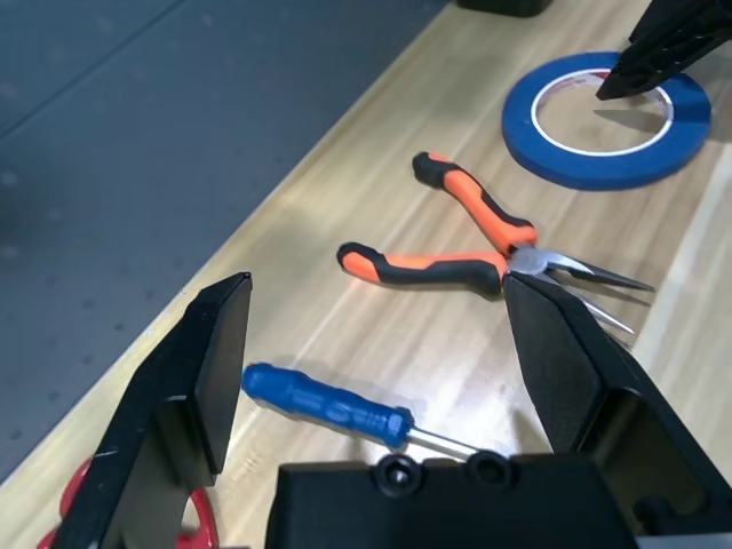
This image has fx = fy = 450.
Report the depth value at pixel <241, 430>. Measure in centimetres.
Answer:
approximately 23.7 centimetres
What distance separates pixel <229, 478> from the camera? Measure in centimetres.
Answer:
approximately 22.4 centimetres
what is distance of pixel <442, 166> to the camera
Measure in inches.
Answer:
approximately 11.1 inches
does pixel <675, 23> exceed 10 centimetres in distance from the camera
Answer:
yes
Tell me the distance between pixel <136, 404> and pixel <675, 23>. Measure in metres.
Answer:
approximately 0.307 metres
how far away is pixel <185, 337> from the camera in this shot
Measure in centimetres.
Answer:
approximately 9.1 centimetres
